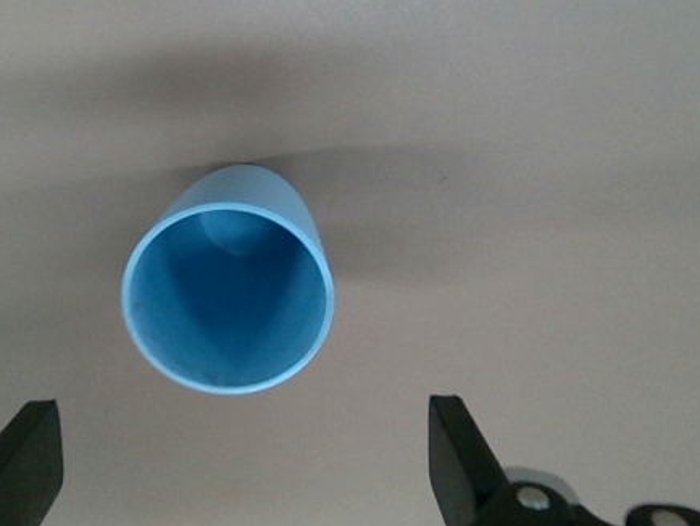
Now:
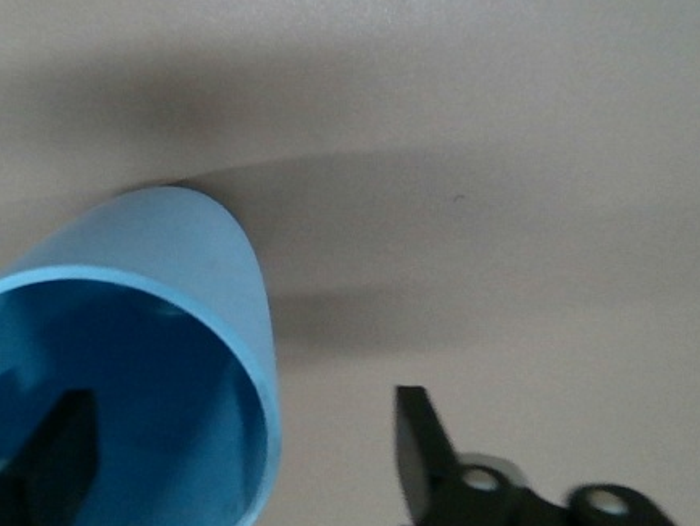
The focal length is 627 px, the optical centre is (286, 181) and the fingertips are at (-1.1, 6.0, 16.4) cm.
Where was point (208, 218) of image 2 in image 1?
[280, 182]
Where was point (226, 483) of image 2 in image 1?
[297, 336]
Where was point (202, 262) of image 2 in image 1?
[288, 203]
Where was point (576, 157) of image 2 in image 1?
[530, 149]
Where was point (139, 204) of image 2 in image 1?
[232, 174]
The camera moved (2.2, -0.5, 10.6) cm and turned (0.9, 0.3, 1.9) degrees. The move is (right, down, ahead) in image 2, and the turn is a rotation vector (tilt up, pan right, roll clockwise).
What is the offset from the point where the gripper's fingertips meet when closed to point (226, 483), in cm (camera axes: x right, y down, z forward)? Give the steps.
In image 1: (297, 336)
Lens distortion: small
Without the rotation = (297, 336) rotated by (-0.9, -0.3, -1.9) degrees = (299, 346)
Parallax in y = 346 - 483 = -137 px
Pixels from centre = 346 - 181 = 165 px
Depth = (focal length × move down - pixels from centre × move ahead) / parallax = (627 × (-0.5) - 165 × 10.6) / (-137) = (-313.5 - 1749) / (-137) = -2062.5 / (-137) = 15.1 cm
Right of the camera = (x - centre x) × depth / focal length = (226 - 286) × 15.1 / 627 = -1.4 cm
Down from the camera = (y - centre y) × depth / focal length = (483 - 181) × 15.1 / 627 = 7.3 cm
From the fingertips = (right, down, depth) - fingertips = (-1.4, 7.3, 15.1) - (-1.1, 6.0, 16.4) = (-0.3, 1.3, -1.3) cm
Would closing now pinch that exact spot? maybe
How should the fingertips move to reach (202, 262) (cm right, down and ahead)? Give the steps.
In image 1: (288, 203)
Lens distortion: small
Without the rotation = (288, 203) rotated by (-0.9, -0.3, -1.9) degrees = (286, 213)
Parallax in x = 286 - 202 = 84 px
Pixels from centre = 286 - 286 = 0 px
Depth = (focal length × move right - pixels from centre × move ahead) / parallax = (627 × 2.2 - 0 × 10.6) / 84 = (1379.4 - 0) / 84 = 1379.4 / 84 = 16.4 cm
Right of the camera = (x - centre x) × depth / focal length = (202 - 286) × 16.4 / 627 = -2.2 cm
Down from the camera = (y - centre y) × depth / focal length = (262 - 181) × 16.4 / 627 = 2.1 cm
From the fingertips = (right, down, depth) - fingertips = (-2.2, 2.1, 16.4) - (-1.1, 6.0, 16.4) = (-1.1, -3.9, 0.0) cm
Would closing now pinch that exact spot? no
